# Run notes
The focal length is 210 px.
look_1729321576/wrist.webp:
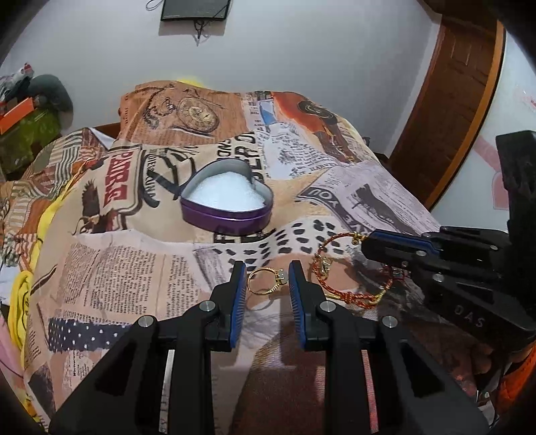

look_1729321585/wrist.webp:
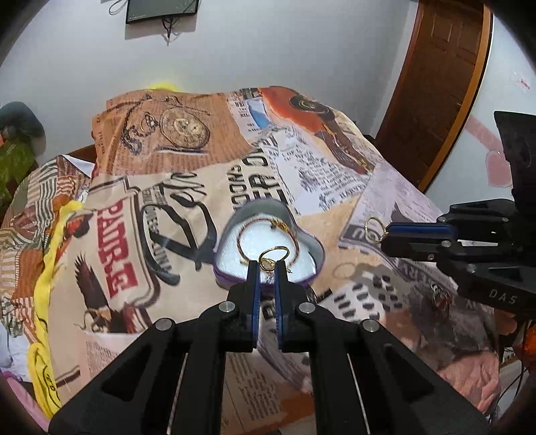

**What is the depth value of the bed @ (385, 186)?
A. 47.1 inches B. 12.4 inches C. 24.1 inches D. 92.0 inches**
B.

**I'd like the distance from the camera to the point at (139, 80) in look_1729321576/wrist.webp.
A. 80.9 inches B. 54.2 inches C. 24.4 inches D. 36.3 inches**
D.

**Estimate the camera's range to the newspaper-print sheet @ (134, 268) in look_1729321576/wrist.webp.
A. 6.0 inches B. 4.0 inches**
A.

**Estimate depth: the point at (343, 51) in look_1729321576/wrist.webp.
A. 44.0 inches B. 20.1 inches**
A.

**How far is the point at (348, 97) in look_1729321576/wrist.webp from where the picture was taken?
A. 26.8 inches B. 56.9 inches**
B.

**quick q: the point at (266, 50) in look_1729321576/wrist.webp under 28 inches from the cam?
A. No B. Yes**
A.

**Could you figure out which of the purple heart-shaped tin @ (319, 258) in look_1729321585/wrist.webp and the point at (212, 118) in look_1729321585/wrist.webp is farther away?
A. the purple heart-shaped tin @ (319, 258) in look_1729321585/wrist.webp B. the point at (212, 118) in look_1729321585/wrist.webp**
B.

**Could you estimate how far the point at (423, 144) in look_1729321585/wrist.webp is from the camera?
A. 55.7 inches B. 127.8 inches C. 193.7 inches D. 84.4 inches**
A.

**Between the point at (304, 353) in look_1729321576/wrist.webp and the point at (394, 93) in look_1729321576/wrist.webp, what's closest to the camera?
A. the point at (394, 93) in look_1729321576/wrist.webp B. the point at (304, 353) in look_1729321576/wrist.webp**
B.

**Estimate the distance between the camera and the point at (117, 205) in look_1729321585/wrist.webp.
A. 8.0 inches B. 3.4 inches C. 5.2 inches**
A.

